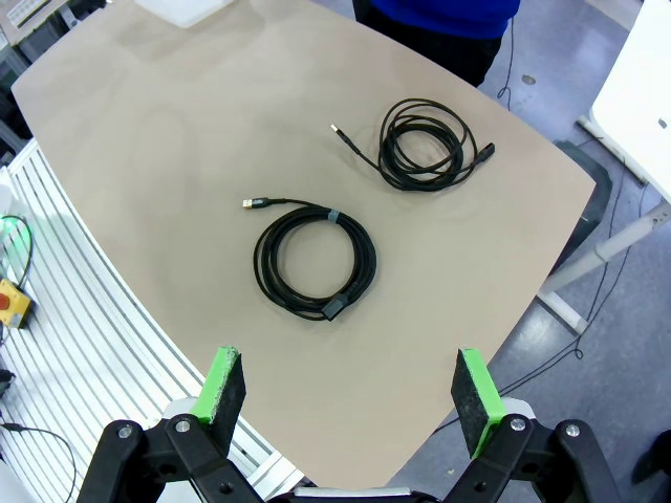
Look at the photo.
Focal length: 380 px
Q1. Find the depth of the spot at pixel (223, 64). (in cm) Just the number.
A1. 59.4

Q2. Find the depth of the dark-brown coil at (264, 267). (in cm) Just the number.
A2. 46.3

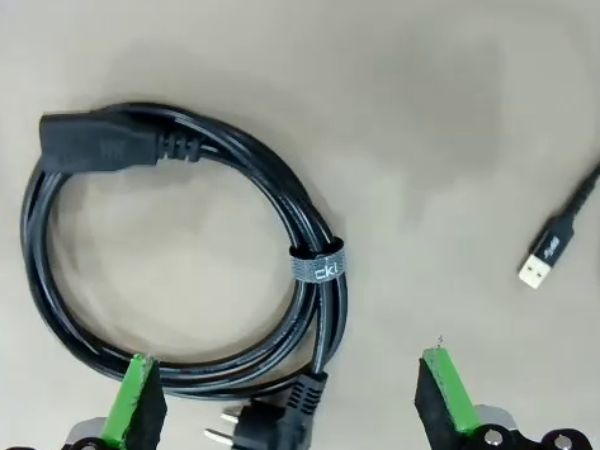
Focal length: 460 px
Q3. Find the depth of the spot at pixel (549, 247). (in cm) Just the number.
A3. 19.4

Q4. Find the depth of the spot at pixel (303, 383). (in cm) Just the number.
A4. 20.3

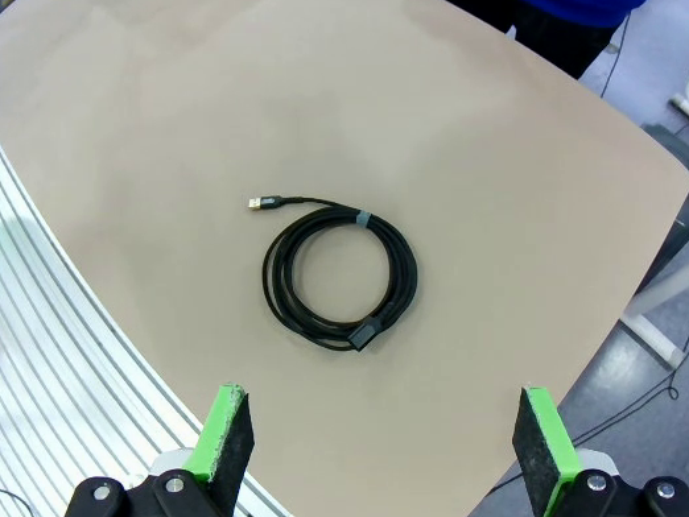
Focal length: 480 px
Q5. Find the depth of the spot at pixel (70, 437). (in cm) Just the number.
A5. 57.7

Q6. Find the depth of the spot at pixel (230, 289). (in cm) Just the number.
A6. 47.9

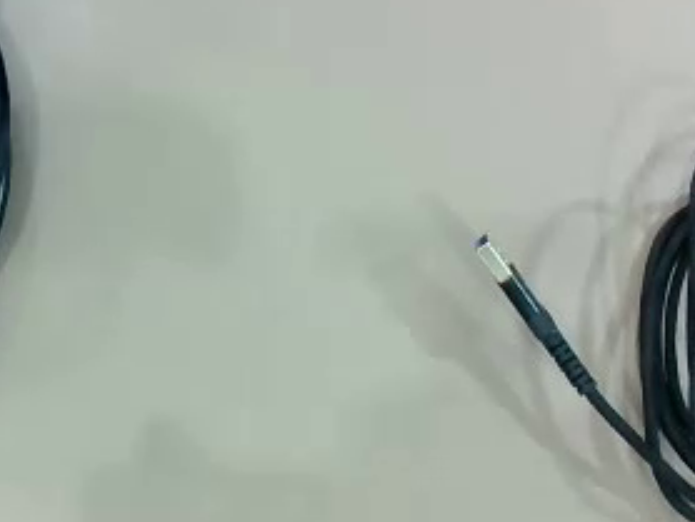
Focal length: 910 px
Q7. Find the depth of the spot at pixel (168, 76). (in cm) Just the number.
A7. 26.4

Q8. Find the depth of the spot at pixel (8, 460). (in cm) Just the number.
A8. 23.2

